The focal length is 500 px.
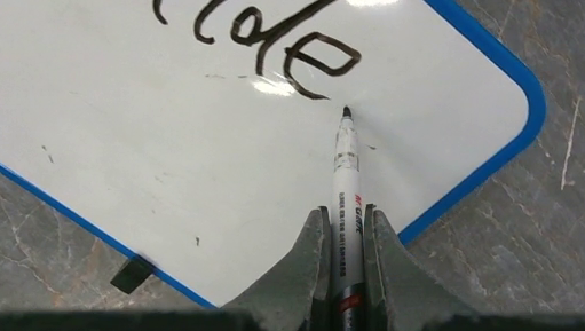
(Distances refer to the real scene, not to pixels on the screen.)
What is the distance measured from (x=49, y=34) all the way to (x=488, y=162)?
0.186 meters

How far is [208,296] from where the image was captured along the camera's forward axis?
0.282m

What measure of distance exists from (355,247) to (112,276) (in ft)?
0.779

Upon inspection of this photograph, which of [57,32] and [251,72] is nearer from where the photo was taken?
[251,72]

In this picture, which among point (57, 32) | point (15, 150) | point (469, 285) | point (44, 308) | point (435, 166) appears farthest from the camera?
point (469, 285)

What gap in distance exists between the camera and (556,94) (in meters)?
0.337

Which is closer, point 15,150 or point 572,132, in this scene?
point 15,150

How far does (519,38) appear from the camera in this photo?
1.092ft

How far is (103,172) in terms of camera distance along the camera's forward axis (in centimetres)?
25.3

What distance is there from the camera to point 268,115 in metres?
0.204

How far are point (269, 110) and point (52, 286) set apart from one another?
7.40 inches

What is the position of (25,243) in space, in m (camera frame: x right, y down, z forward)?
(-0.150, 0.044, 0.303)

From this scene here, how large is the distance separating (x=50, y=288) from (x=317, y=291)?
0.877 ft

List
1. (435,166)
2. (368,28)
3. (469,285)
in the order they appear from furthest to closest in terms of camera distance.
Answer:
(469,285)
(435,166)
(368,28)

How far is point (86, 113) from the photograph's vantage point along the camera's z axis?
236 mm

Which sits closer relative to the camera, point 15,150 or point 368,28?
point 368,28

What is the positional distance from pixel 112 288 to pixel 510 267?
0.261 metres

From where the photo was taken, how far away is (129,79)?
0.714 feet

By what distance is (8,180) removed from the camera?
302mm

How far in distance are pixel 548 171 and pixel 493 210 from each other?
0.170 feet

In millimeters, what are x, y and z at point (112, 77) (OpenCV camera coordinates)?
(-75, -37, 220)

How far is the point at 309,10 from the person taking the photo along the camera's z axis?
17.5 cm

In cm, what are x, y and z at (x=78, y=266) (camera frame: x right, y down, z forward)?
(-12.3, 5.9, 30.6)
